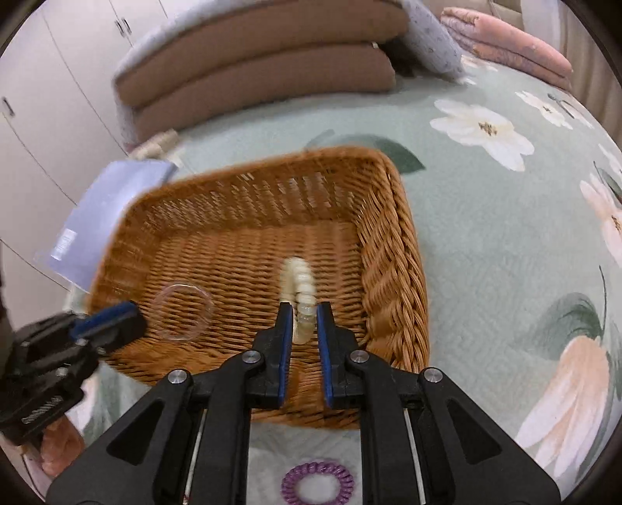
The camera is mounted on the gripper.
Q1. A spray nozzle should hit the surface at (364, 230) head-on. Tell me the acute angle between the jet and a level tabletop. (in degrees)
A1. 26

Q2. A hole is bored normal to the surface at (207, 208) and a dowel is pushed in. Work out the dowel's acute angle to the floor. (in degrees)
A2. 21

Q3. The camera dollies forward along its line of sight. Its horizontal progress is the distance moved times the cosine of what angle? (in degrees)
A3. 57

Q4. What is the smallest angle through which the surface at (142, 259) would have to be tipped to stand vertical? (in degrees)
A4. 26

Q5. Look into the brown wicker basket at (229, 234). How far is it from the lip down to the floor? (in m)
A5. 0.053

